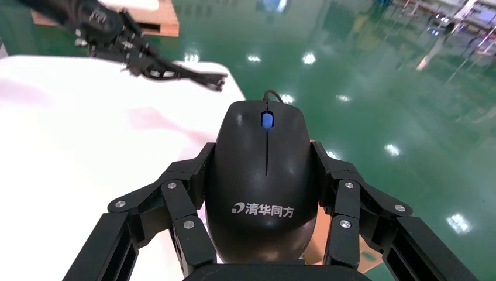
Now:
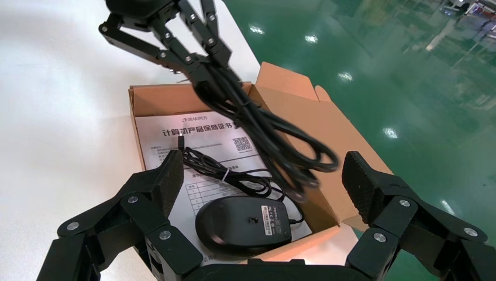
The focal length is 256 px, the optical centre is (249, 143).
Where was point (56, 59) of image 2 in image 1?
[108, 142]
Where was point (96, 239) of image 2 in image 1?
on the gripper
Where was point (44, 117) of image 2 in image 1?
[108, 191]
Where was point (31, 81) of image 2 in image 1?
[96, 163]
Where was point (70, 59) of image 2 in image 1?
[117, 140]
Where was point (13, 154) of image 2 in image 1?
[95, 222]
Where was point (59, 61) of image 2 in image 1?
[111, 144]
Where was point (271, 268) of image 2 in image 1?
on the gripper
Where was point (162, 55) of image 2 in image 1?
moved
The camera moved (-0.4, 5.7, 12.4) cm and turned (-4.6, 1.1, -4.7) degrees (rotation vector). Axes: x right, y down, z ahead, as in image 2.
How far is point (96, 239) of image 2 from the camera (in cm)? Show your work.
Match in image 1: it moves with the camera, so can't triangulate
Estimated depth ≈ 8.8 cm
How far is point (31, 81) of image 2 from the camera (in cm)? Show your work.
Match in image 1: (96, 163)
Lens distortion: small
With the camera's turn undone = (96, 163) rotated by (4.6, -1.1, 4.7) degrees = (89, 130)
Disparity in x = 89 - 31 = 58 px
Pixels from centre = 89 - 249 = -160 px
Depth = (focal length × move right - pixels from centre × move ahead) / disparity = (256 × (-0.4) - (-160) × 12.4) / 58 = (-102.4 - (-1984)) / 58 = 1881.6 / 58 = 32.4 cm
